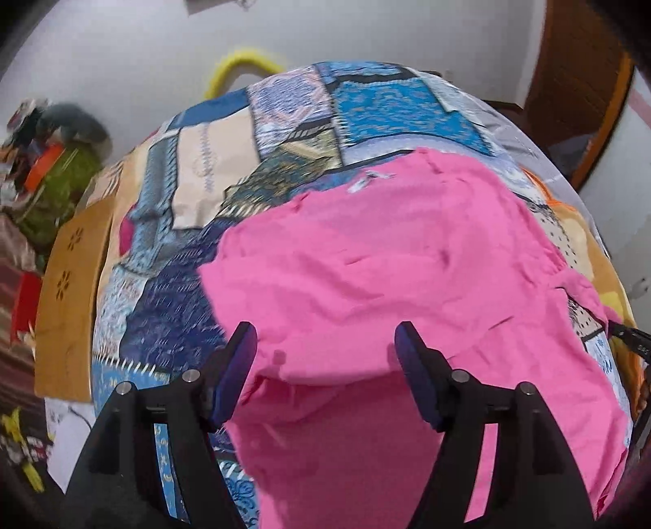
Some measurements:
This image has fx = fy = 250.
What's the depth of the spot at (x=212, y=178) in this frame? Use m. Round it. Tell me briefly.

About 0.40 m from the camera.

Along the viewing direction, how far away is the spot at (x=344, y=462)? Use m. Round it. Answer in a sentence.

The camera is 0.12 m from the spot at (x=344, y=462).

Depth reading at the bed seen at (x=366, y=110)? Use m. Round it. Answer in a sentence.

It's roughly 0.40 m from the lens.

The spot at (x=481, y=211) is how far from the camera? Use m. Round it. Tell me briefly.

Depth: 0.21 m.

How far back from the lens is the spot at (x=383, y=292)? Use m. Round it. Answer in a sentence.

The spot at (x=383, y=292) sits about 0.18 m away.

Would you say the spot at (x=503, y=368) or the spot at (x=306, y=166) is farther from the camera? Answer in a sentence.

The spot at (x=306, y=166) sits farther back.

What's the range from the camera to the spot at (x=352, y=269)? Use m. Round it. Tell me briefly.

About 0.19 m from the camera.

Estimate the true distance between the bed seen at (x=366, y=110) and the spot at (x=212, y=178). Use m. Round it. Tell me briefly.

Approximately 0.31 m.

